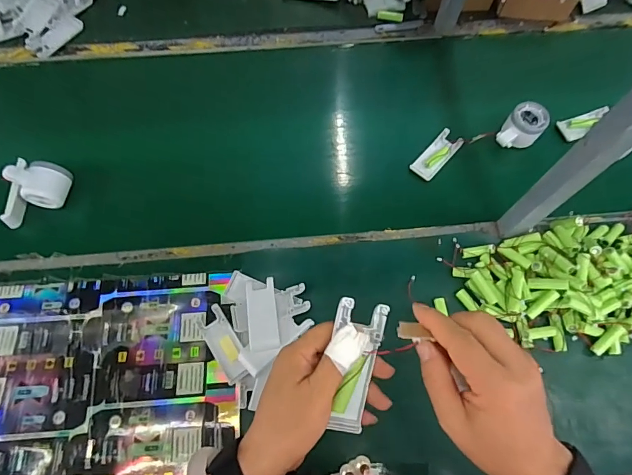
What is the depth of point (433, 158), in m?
0.689
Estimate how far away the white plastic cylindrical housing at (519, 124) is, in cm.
69.4
